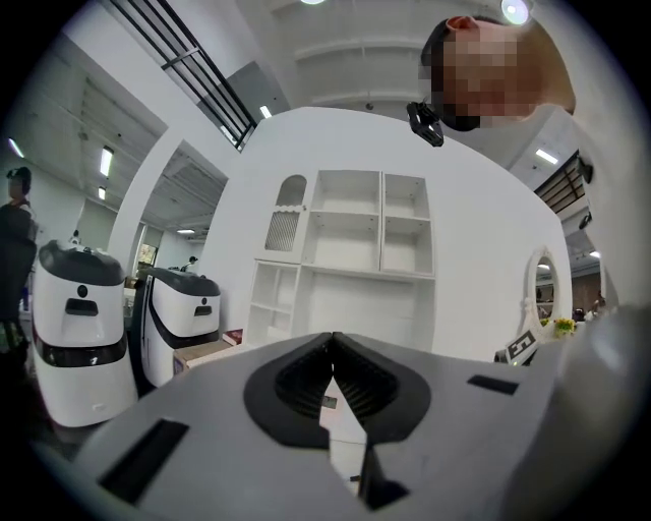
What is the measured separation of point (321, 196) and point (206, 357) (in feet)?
3.735

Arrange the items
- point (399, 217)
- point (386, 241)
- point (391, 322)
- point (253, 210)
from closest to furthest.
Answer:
point (399, 217) → point (391, 322) → point (386, 241) → point (253, 210)

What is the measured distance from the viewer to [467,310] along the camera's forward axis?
2.566ft

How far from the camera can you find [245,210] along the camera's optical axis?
141.0cm

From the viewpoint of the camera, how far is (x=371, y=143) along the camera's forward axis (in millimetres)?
1251

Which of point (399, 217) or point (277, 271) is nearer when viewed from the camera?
point (399, 217)

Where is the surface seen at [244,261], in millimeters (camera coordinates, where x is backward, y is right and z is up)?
(-1257, -743, -22)

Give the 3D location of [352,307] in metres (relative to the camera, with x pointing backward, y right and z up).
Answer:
(-0.961, 0.152, -0.319)

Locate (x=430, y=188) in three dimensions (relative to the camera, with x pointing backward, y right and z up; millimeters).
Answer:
(-1020, 801, 550)

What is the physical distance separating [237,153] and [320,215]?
1.911m

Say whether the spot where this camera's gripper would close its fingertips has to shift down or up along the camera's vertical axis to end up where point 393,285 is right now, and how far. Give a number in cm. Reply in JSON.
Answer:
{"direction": "down", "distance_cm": 12.0}

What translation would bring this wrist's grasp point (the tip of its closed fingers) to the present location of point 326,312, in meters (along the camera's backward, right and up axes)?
(-0.881, -0.027, -0.310)

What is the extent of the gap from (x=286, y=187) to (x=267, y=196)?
1.877 feet

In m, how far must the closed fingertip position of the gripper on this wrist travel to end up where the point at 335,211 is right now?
0.797

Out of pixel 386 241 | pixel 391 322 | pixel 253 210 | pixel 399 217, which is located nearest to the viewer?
pixel 399 217

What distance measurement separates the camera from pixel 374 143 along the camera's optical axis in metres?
1.244

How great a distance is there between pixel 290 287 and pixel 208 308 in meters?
0.655

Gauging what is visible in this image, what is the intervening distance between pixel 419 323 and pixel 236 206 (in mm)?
1920

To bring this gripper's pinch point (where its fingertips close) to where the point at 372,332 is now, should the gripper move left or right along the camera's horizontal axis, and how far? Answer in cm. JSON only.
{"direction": "right", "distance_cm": 26.8}

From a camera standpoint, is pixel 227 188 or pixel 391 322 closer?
pixel 391 322

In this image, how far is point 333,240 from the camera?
41.43 inches

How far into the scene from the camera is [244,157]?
5.629ft

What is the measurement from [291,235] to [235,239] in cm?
87.3

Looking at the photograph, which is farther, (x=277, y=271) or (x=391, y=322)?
(x=277, y=271)

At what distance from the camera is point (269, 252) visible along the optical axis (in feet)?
2.718

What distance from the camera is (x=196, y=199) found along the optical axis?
249.5 cm

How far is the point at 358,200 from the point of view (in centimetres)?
108.3
